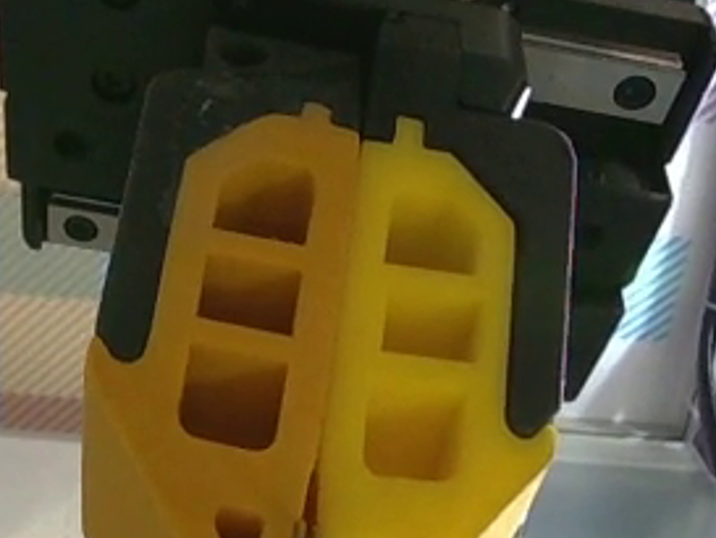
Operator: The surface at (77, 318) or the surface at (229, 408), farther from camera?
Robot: It would be the surface at (77, 318).
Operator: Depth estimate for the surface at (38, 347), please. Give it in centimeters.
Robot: Around 80.3 cm.
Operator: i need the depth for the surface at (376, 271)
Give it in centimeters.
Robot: 11.5 cm or so.
